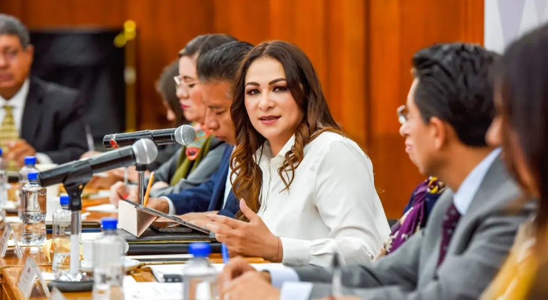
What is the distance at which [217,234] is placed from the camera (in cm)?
405

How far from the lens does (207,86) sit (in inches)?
234

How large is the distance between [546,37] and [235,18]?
10.7 meters

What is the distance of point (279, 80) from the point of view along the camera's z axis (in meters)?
4.79

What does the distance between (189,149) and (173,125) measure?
1732mm

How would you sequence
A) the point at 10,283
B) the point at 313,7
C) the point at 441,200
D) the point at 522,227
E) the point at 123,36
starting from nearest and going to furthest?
the point at 522,227 → the point at 441,200 → the point at 10,283 → the point at 313,7 → the point at 123,36

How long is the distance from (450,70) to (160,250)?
6.05 feet

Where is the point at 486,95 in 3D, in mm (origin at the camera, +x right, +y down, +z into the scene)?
(386, -99, 2707)

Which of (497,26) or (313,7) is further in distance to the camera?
(313,7)

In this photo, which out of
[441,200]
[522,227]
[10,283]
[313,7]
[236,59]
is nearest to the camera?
[522,227]

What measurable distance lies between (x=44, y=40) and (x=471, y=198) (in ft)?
36.7

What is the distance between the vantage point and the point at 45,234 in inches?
201

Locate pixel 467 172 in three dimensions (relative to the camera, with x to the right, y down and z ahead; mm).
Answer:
(360, 42, 2773)

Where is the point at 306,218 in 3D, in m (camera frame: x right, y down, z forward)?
(0.10, 0.21, 4.60)

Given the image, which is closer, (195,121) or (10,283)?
(10,283)

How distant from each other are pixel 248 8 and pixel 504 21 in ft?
21.3

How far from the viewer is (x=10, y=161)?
29.1 feet

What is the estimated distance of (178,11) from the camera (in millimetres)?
14023

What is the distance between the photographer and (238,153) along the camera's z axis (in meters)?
5.18

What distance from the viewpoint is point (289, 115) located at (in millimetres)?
4805

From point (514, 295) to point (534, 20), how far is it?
3.30 metres

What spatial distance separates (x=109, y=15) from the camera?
46.0ft
